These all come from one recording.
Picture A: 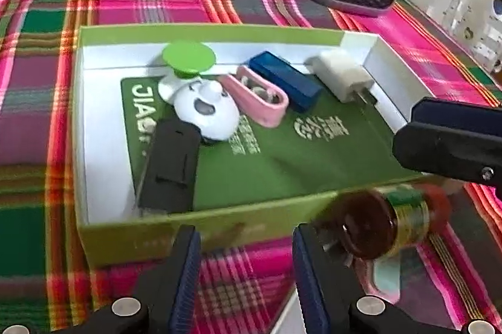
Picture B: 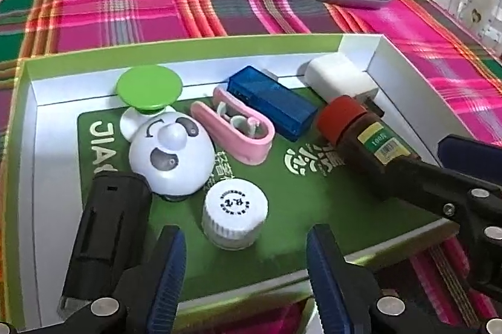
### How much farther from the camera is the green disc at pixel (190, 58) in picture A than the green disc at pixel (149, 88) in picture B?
0.039 metres

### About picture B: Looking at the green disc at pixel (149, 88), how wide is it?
About 0.033 metres

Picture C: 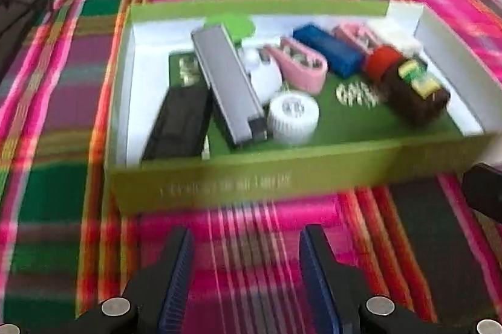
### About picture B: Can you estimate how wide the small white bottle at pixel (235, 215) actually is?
About 0.026 metres

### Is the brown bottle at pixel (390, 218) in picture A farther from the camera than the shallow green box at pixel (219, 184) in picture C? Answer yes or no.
No

